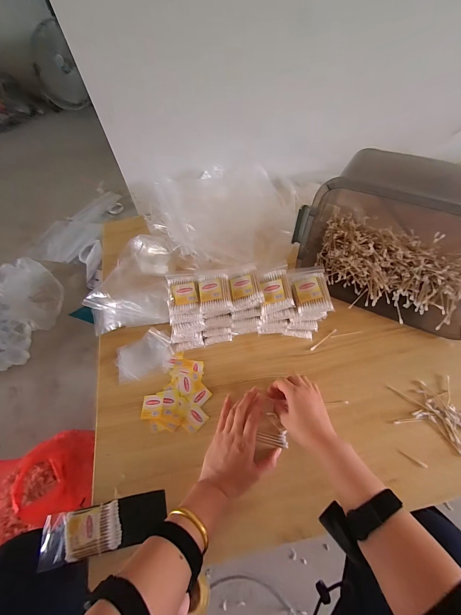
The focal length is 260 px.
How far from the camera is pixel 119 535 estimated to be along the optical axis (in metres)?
0.406

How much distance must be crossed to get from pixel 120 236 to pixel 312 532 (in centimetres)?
90.4

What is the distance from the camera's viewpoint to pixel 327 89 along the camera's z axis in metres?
0.685

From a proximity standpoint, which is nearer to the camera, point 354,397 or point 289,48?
point 354,397

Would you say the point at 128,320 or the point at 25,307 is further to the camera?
the point at 25,307

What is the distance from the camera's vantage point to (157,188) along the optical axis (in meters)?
0.613

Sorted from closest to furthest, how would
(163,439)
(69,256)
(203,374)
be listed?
1. (163,439)
2. (203,374)
3. (69,256)

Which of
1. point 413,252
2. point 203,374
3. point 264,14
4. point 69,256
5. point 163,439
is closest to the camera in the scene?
point 163,439

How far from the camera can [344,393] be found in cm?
48.8

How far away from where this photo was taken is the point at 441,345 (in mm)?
515

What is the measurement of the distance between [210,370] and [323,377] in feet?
0.720

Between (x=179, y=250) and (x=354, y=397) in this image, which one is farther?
(x=179, y=250)

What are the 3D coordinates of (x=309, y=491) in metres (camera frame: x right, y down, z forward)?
(0.126, 0.293, 0.417)

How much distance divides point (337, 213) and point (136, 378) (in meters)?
0.576

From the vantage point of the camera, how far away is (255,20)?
0.642 meters

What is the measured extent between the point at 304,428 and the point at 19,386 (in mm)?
1213

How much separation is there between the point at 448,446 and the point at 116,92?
0.934 metres

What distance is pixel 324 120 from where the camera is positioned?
0.716 meters

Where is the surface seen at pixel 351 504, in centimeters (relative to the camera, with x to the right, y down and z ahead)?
(14.9, 24.1, 32.2)

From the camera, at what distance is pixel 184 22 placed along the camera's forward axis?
60.9 cm

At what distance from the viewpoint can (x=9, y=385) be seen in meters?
1.067

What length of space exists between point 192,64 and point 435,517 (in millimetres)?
1026

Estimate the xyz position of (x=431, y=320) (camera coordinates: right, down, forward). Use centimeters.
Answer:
(41.0, 2.7, 53.5)
